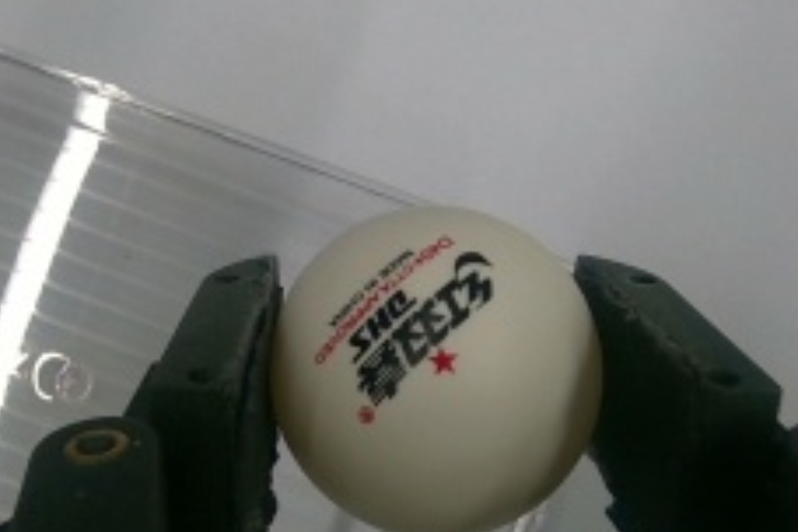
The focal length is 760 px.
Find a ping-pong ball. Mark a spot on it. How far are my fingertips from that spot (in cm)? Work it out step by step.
Where the fingertips would meet: pixel (425, 320), depth ≈ 11.4 cm
Ping-pong ball: pixel (435, 372), depth ≈ 7.0 cm
Ahead = object depth − fingertip depth = 7.0 − 11.4 = -4.4 cm
Right of the fingertips ≈ -0.3 cm
Down from the fingertips ≈ 0.2 cm
Total distance = √(ahead² + right² + down²) = √((-4.4)² + (-0.3)² + 0.2²) = 4.4 cm
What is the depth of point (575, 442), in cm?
7.7
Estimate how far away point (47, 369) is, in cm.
24.1
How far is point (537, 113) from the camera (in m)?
0.249
